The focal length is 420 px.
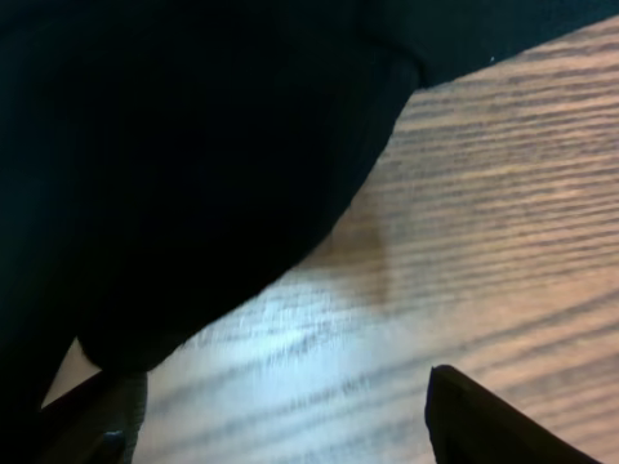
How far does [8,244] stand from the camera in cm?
8.4

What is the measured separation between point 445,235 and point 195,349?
0.071 metres

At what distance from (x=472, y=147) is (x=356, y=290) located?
0.146 feet

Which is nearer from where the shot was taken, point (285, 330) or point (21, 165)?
point (21, 165)

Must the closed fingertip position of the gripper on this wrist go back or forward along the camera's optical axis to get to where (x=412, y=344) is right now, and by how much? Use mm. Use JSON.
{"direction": "forward", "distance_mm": 22}

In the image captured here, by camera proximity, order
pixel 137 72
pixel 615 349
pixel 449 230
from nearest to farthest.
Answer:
pixel 137 72 → pixel 449 230 → pixel 615 349

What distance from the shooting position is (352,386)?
11.9 centimetres

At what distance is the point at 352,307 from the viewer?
0.111 m

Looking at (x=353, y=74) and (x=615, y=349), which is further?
(x=615, y=349)

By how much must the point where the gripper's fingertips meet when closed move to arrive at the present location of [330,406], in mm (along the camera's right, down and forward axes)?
(11, 16, 26)

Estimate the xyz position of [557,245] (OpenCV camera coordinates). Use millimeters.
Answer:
(65, 4, 112)

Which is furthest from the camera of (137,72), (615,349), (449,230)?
(615,349)

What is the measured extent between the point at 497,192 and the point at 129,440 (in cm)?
10.1

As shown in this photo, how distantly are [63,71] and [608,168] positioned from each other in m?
0.125

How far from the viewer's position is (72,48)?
0.250 ft

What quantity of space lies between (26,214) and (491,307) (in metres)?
0.116

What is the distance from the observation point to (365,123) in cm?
8.9

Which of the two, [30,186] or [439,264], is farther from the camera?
[439,264]

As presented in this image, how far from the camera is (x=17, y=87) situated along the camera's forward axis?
0.251ft

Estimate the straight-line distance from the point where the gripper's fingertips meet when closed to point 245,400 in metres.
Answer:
0.028

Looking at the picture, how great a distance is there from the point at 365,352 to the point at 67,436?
0.075 metres

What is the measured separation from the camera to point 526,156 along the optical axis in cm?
10.2

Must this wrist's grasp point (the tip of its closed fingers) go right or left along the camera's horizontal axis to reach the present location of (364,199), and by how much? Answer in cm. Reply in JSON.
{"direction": "right", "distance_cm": 1.8}

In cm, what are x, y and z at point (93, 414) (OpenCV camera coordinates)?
(-3.7, 3.1, 6.9)

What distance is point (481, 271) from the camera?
0.367 ft

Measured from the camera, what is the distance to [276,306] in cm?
10.7

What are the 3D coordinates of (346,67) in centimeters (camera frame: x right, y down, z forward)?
(0.7, -3.3, 8.4)
